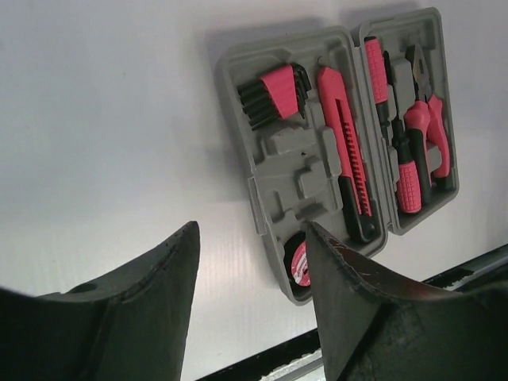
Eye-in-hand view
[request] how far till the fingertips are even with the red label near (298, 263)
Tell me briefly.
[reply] About 0.033 metres.
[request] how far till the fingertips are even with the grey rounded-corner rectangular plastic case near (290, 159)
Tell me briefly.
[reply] About 0.094 metres.
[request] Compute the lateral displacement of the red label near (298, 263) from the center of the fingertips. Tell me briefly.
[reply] 0.037 metres right, roughly.
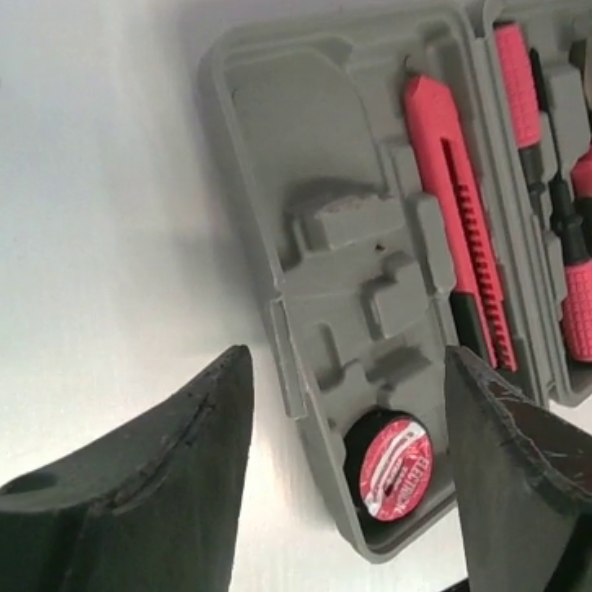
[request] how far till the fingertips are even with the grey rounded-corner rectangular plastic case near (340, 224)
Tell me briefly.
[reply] About 0.082 metres.
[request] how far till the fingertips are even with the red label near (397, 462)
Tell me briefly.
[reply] About 0.027 metres.
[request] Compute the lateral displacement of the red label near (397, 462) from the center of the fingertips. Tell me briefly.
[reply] 0.018 metres right, roughly.
